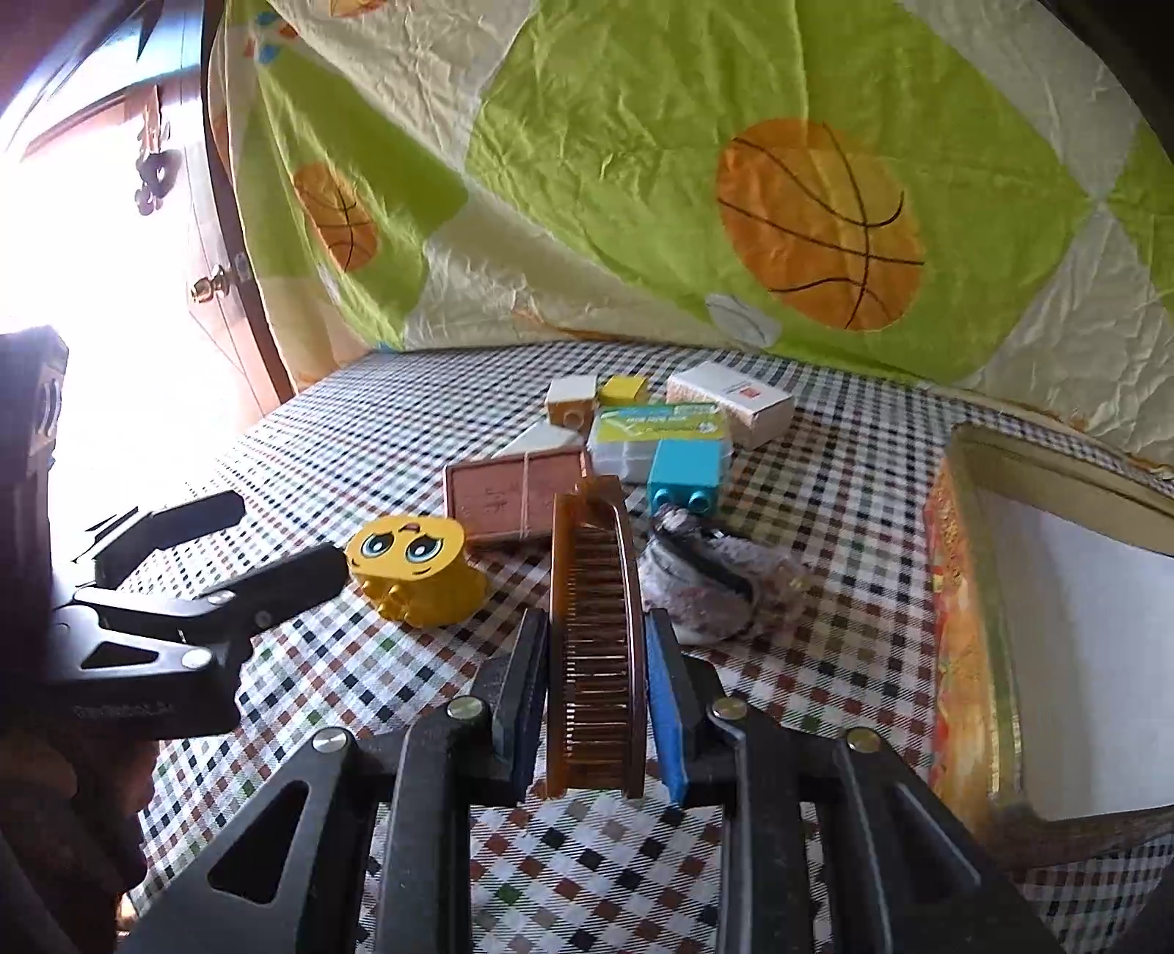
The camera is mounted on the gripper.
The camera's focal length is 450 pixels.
<question>Which is safer from a crop that removes the top part of the photo, the blue toy brick at (x=687, y=468) or the brown comb?
(a) the blue toy brick (b) the brown comb</question>
<answer>b</answer>
<question>Under the convention that brightness falls off with distance from the lens in a depth image, which object shows up more dimly, the brown comb or the blue toy brick at (x=687, y=468)?
(a) the brown comb (b) the blue toy brick</question>
<answer>b</answer>
<question>With equal real widths, which would appear wider in the image: the brown comb or the small yellow cube at (x=625, y=389)?
(a) the brown comb (b) the small yellow cube</question>
<answer>a</answer>
